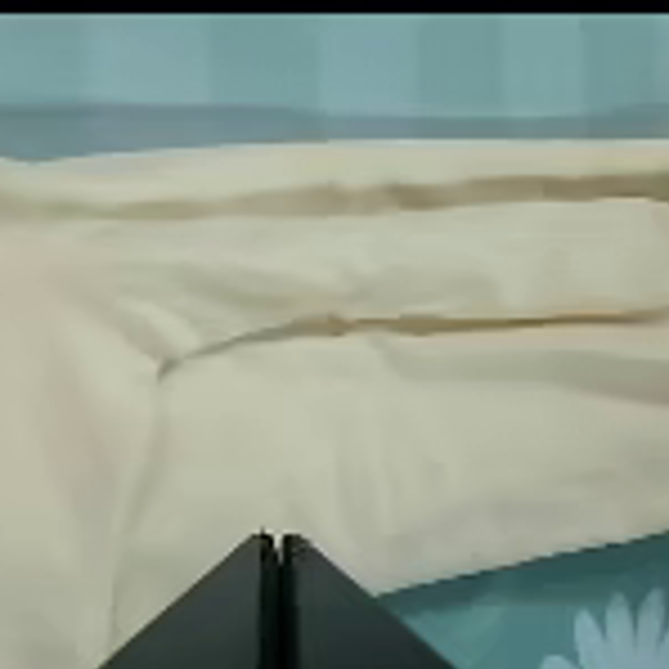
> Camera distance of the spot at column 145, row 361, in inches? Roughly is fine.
13
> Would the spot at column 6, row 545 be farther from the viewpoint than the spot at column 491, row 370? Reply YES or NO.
NO
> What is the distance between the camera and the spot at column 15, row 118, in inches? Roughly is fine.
12
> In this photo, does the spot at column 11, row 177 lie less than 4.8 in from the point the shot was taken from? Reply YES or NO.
NO
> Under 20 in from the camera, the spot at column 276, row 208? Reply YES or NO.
YES
